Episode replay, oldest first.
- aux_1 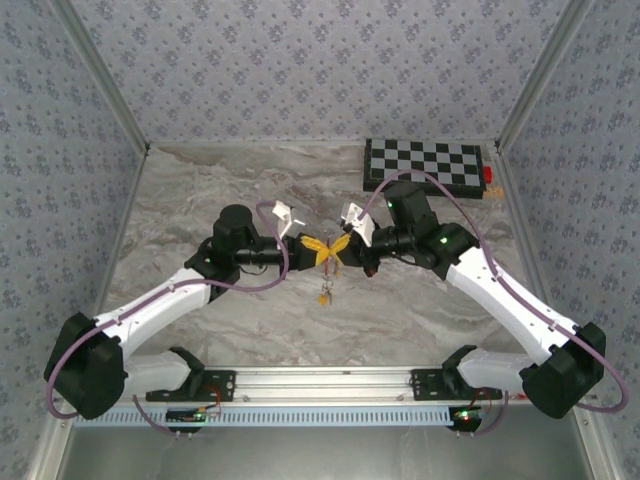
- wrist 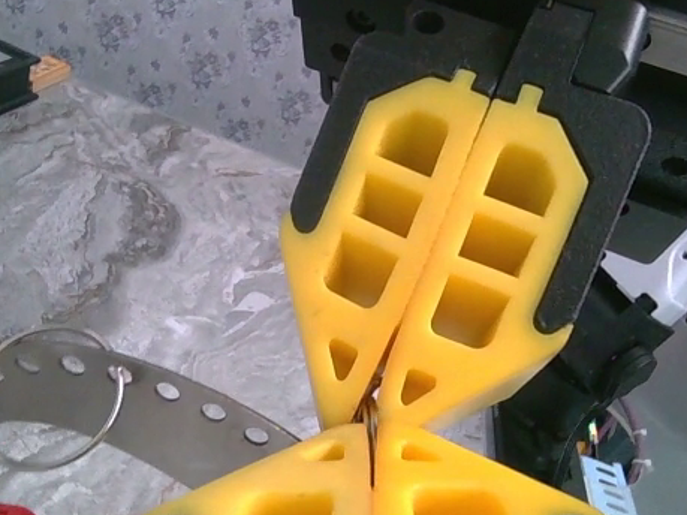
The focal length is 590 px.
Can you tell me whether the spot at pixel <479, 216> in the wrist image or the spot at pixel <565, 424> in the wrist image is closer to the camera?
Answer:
The spot at pixel <479, 216> in the wrist image.
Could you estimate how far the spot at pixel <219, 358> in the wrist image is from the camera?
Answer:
Approximately 42.2 cm.
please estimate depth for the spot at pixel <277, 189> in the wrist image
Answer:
Approximately 61.6 cm.
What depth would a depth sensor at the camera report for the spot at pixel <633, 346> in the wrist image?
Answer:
Approximately 39.4 cm.
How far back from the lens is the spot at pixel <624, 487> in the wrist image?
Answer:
Approximately 46.6 cm.
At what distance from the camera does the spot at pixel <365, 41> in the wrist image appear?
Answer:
Approximately 10.2 cm.
